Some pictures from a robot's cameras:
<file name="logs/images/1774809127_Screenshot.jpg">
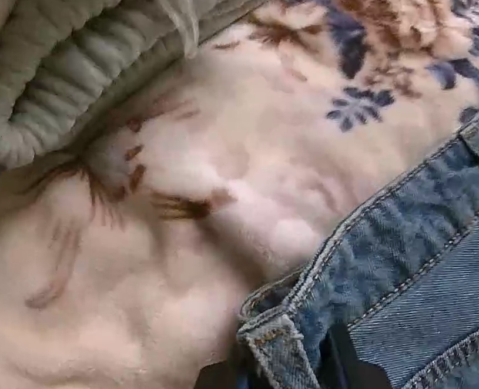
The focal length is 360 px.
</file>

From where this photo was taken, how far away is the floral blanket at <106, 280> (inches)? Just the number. 5.9
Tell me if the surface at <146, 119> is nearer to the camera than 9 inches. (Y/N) Y
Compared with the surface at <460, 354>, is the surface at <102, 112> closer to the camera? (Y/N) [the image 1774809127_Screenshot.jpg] N
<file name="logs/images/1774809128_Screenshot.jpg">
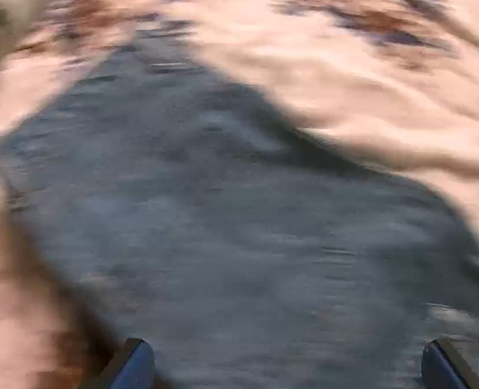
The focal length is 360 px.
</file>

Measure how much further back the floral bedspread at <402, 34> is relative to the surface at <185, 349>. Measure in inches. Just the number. 5.6
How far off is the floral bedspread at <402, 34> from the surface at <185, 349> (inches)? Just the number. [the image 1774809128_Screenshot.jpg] 14.9
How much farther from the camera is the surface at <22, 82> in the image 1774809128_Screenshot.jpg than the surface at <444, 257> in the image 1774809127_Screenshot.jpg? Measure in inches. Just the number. 4.7
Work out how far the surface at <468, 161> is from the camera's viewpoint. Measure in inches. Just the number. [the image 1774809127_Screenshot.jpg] 6.4
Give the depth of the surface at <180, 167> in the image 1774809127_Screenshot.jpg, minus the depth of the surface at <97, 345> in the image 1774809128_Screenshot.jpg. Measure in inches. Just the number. -1.7
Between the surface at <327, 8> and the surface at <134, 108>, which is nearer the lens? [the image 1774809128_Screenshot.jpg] surface at <134, 108>
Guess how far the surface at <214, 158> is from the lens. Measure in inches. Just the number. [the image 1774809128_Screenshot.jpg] 10.2
